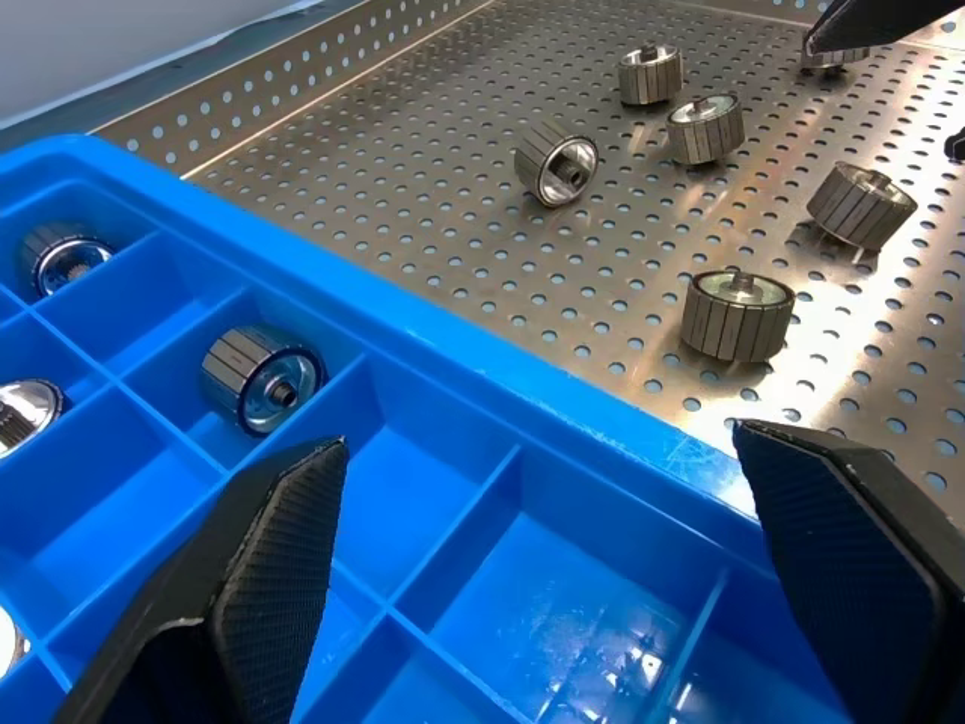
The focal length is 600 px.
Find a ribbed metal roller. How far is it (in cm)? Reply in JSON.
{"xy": [704, 128], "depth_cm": 31.7}
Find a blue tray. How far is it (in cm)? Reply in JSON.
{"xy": [551, 558], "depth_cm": 18.3}
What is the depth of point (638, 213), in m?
0.304
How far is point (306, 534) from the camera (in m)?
0.083
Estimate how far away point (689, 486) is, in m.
0.129
